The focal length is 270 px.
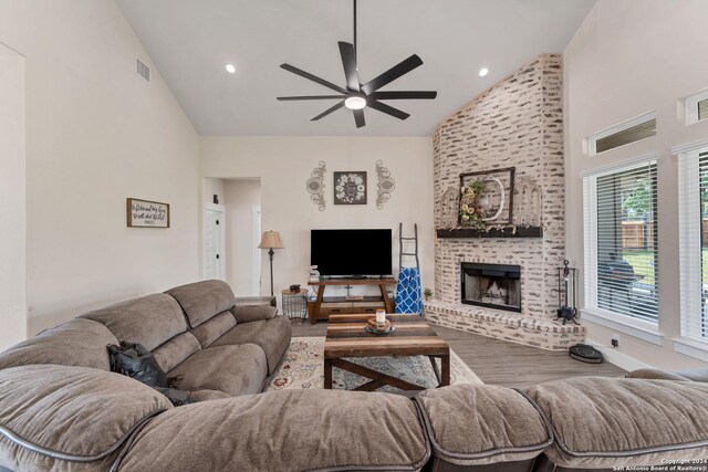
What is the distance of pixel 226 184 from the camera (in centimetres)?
582

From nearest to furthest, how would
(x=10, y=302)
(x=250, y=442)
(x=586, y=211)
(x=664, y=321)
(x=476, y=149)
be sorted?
(x=250, y=442) < (x=10, y=302) < (x=664, y=321) < (x=586, y=211) < (x=476, y=149)

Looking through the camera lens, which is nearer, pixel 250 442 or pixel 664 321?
pixel 250 442

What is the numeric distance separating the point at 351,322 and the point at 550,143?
11.5ft

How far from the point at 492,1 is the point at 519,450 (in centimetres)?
393

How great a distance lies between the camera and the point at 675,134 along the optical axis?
236 cm

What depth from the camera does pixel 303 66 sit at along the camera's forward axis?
3576 mm

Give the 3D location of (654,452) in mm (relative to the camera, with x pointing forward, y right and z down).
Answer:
(656, 740, 535)

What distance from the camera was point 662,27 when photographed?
2.43 metres

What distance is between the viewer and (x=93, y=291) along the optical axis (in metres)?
2.69

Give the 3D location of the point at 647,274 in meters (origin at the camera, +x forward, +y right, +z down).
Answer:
(2.69, 2.97, 0.39)

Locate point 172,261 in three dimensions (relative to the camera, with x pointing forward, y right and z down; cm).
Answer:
(397, -271, 38)

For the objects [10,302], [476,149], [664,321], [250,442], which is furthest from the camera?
[476,149]

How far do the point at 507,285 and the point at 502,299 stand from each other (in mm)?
212

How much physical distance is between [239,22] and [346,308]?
4.12 meters

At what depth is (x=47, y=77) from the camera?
2.26 metres

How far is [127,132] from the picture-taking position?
3.17 m

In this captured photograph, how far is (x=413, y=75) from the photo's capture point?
12.0ft

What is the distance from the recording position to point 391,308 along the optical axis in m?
4.46

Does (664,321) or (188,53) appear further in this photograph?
(188,53)

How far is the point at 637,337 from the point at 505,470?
321cm

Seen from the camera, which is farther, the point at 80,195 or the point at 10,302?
the point at 80,195

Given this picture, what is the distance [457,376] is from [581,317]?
6.41 feet
